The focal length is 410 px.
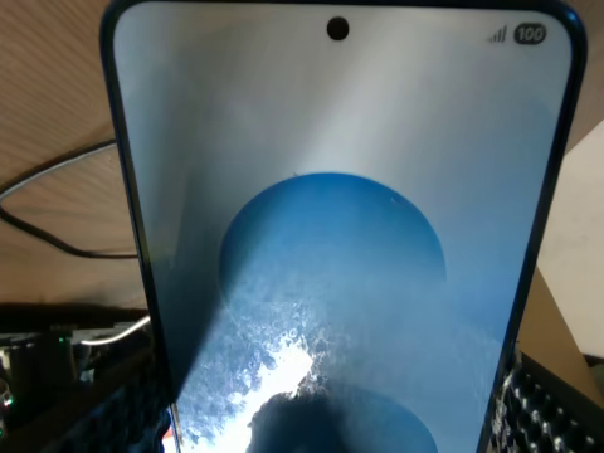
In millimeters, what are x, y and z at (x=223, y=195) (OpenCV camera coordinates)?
(-14, -6, 74)

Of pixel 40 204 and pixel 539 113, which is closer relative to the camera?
pixel 539 113

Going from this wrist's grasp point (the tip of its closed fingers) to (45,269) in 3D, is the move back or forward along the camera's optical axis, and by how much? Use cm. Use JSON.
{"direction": "forward", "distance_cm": 29.9}

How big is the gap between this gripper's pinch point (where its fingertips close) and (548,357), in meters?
0.94

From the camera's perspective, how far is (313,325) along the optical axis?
0.269 feet

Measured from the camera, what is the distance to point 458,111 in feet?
0.21

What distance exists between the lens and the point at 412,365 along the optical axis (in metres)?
0.08

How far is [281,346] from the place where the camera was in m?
0.09

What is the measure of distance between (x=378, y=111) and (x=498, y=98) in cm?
1.9

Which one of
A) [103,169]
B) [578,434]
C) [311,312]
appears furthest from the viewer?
[103,169]

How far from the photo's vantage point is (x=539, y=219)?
0.07 meters

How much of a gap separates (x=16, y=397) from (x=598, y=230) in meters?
0.82

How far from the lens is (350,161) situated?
70 millimetres

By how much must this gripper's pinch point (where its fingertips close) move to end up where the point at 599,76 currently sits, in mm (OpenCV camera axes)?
(271, -174, 263)

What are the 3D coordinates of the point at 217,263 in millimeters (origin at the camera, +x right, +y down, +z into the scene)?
(-16, 7, 80)

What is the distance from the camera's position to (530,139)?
65 millimetres

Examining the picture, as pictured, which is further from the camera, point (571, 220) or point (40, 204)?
point (571, 220)

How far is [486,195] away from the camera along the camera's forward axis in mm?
69

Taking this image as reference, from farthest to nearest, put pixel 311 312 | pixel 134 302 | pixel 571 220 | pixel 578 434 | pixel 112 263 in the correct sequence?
pixel 571 220 → pixel 134 302 → pixel 112 263 → pixel 311 312 → pixel 578 434

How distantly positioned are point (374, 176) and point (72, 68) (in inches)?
6.56

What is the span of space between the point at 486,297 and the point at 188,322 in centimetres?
6.0

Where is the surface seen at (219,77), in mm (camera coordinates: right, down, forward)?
(-13, -24, 67)

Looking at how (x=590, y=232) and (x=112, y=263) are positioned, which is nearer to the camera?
(x=112, y=263)

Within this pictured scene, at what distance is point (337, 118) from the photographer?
0.07 m

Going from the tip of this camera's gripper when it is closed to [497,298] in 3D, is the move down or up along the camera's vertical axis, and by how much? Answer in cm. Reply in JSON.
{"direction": "up", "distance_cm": 2.0}

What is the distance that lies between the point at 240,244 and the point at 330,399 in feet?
0.13
